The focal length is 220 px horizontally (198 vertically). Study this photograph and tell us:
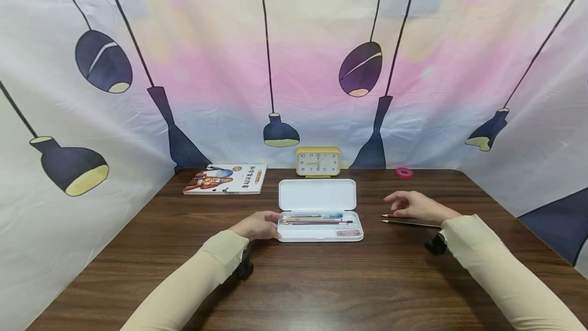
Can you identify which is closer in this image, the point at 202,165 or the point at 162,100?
the point at 162,100

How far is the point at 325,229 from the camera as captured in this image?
0.515 metres

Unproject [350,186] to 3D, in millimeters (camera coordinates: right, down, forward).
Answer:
(131, 63, 572)

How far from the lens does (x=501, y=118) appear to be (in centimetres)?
58.3

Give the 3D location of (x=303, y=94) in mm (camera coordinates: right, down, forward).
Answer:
(7, -199, 553)

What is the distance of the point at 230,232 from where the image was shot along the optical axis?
39.8 cm

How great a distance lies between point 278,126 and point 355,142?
24.7 cm

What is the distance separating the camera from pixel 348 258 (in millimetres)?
461

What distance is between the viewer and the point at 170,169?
27.85 inches

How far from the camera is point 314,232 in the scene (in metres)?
0.504

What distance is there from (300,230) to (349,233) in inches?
4.52

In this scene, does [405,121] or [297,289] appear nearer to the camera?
[297,289]

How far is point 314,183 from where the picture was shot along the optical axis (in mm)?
572

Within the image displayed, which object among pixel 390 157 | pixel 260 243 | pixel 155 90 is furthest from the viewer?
pixel 390 157

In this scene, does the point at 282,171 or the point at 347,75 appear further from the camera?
the point at 282,171

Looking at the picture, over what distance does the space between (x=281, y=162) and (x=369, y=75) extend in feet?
1.337

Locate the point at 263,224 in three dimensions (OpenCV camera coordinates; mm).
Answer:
(-78, 138, 448)

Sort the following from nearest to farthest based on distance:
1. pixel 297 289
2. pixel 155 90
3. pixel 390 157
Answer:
pixel 297 289, pixel 155 90, pixel 390 157

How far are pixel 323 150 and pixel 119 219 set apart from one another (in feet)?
1.886

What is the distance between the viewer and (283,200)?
569 millimetres

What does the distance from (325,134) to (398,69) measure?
0.851 feet

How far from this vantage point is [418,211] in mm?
431

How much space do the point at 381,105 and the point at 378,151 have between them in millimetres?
180
